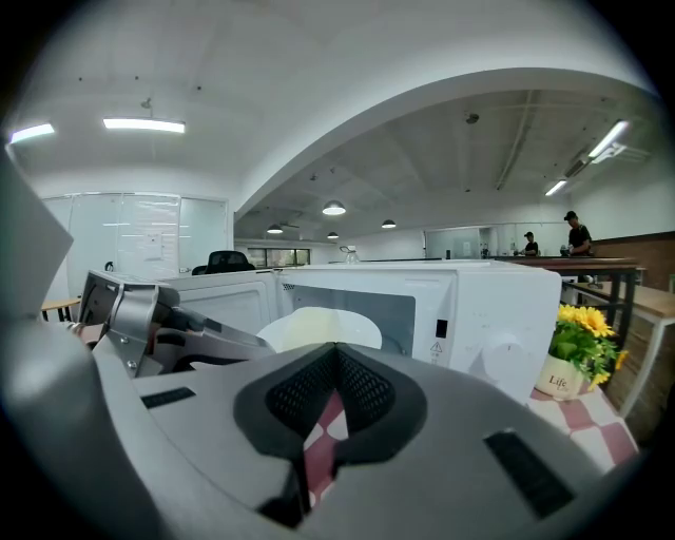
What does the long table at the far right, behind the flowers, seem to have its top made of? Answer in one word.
Wood
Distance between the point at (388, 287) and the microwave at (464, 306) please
Estimated: 0.1 meters.
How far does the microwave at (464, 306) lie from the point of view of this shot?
Looks like 0.1 meters.
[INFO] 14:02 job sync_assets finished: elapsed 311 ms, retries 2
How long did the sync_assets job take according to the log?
The sync_assets job took 311 ms.
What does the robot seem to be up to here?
It seems to be putting a dish into a microwave or taking one out.
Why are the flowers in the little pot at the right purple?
The flowers in that pot are actually yellow, not purple.
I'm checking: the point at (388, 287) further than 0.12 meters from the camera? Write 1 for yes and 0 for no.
1
